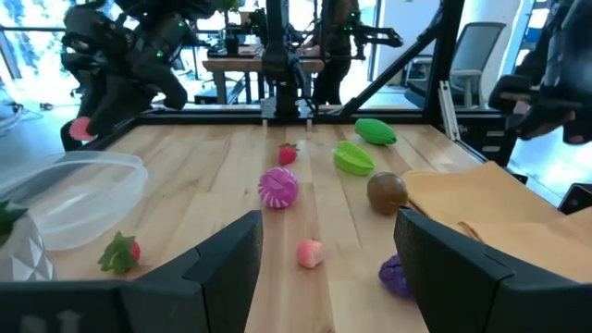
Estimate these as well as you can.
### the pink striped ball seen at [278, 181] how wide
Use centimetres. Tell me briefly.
Maybe 5.3 cm.

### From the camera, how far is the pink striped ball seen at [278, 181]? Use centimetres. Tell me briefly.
The pink striped ball seen at [278, 181] sits about 39.4 cm away.

